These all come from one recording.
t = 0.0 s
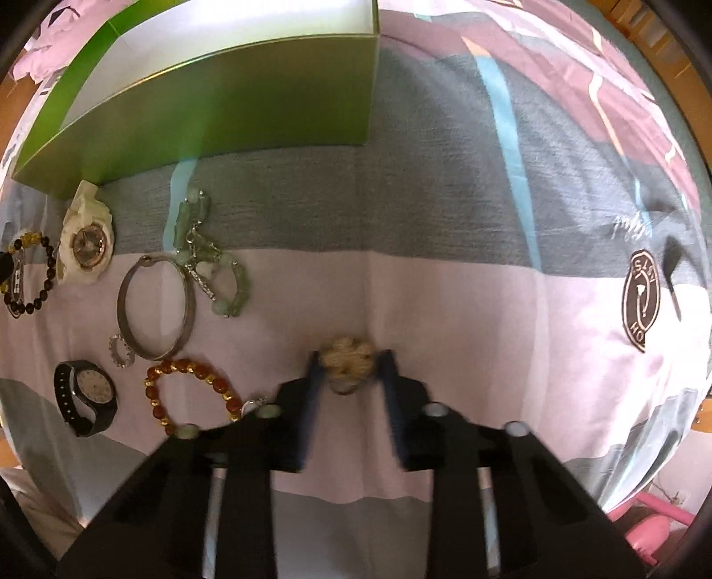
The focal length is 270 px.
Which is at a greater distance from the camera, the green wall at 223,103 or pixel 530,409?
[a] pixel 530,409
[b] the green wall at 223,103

a

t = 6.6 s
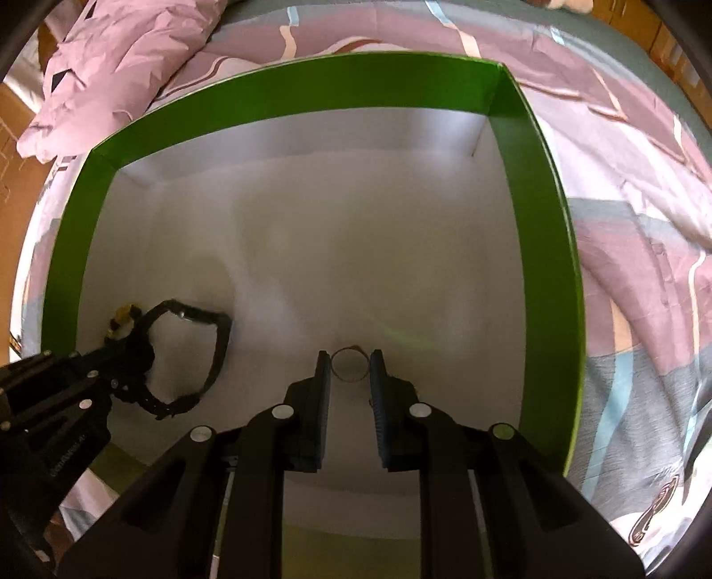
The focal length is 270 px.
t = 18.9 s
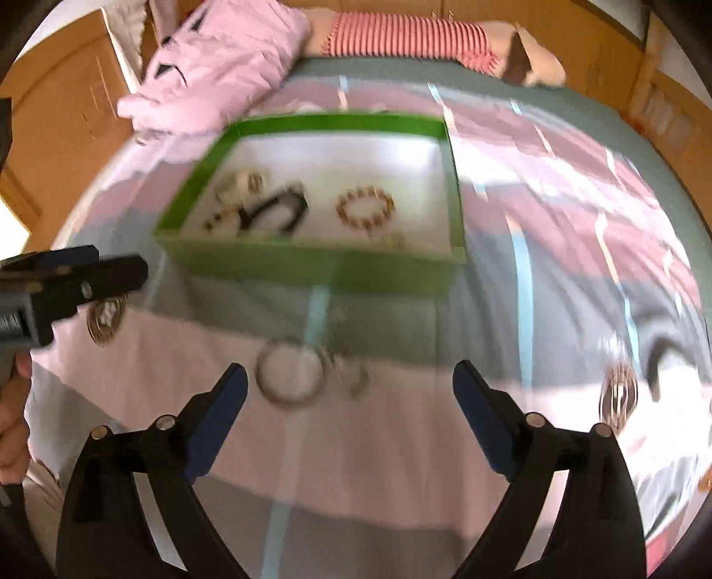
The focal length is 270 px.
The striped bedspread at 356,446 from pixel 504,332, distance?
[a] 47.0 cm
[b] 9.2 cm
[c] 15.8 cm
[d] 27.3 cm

c

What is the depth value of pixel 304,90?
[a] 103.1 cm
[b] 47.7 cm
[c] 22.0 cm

b

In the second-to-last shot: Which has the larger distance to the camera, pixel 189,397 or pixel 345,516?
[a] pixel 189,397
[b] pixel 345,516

a

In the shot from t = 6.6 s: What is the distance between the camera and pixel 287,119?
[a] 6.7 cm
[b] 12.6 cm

b

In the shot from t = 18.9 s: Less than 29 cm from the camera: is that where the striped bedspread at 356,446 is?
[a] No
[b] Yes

b

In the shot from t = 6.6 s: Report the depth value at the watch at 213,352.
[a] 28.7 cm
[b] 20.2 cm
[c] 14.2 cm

c

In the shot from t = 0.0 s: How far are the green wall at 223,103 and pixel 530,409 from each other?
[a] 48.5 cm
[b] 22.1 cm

b

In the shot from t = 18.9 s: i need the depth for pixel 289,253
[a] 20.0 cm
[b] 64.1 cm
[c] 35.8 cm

a

